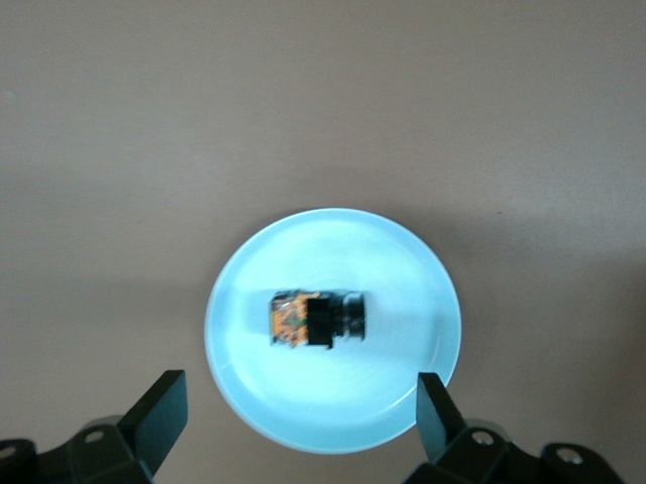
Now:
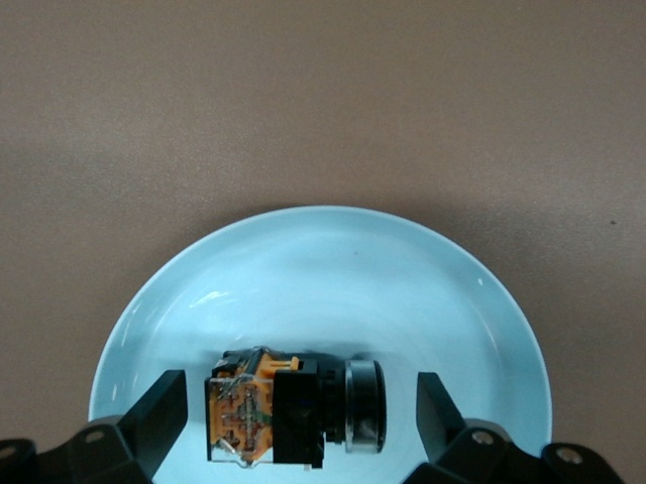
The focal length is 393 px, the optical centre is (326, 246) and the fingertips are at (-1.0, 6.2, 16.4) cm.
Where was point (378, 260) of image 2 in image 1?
[361, 238]
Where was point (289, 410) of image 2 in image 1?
[316, 316]
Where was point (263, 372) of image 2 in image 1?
[300, 298]
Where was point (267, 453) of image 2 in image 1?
[304, 342]
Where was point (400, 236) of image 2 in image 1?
[373, 224]
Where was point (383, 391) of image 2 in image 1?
[364, 309]
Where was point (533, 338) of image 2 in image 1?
[448, 279]
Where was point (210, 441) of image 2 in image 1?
[271, 335]
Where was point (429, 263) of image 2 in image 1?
[391, 239]
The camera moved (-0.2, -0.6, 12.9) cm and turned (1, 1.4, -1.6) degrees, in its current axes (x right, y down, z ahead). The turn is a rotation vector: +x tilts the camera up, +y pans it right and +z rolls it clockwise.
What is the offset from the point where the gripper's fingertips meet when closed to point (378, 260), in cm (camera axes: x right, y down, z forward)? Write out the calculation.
Same point in image 1: (361, 238)
Lens distortion: small, but the parallax is too slight for a reliable depth
Estimated depth ~ 16.2 cm
Right of the camera = (x - centre x) * depth / focal length = (378 - 326) * 16.2 / 393 = 2.1 cm
Down from the camera = (y - centre y) * depth / focal length = (260 - 246) * 16.2 / 393 = 0.6 cm
Offset = (right, down, depth) - fingertips = (2.1, 0.6, 16.2) - (-1.0, 6.2, 16.4) = (3.1, -5.6, -0.2) cm
Would the fingertips close on that exact spot? no
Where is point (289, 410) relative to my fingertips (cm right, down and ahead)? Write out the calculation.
Same point in image 1: (316, 316)
Lens distortion: small
Corrected for the turn = (316, 316) rotated by (-1, -1.4, 1.6) degrees = (304, 323)
Parallax in y = 323 - 410 = -87 px
Pixels from centre = 323 - 246 = 77 px
Depth = (focal length * move down - pixels from centre * move ahead) / parallax = (393 * (-0.6) - 77 * 12.9) / (-87) = (-235.8 - 993.3) / (-87) = -1229.1 / (-87) = 14.1 cm
Right of the camera = (x - centre x) * depth / focal length = (289 - 326) * 14.1 / 393 = -1.3 cm
Down from the camera = (y - centre y) * depth / focal length = (410 - 246) * 14.1 / 393 = 5.9 cm
Offset = (right, down, depth) - fingertips = (-1.3, 5.9, 14.1) - (-1.0, 6.2, 16.4) = (-0.3, -0.3, -2.3) cm
Would the fingertips close on that exact spot? yes
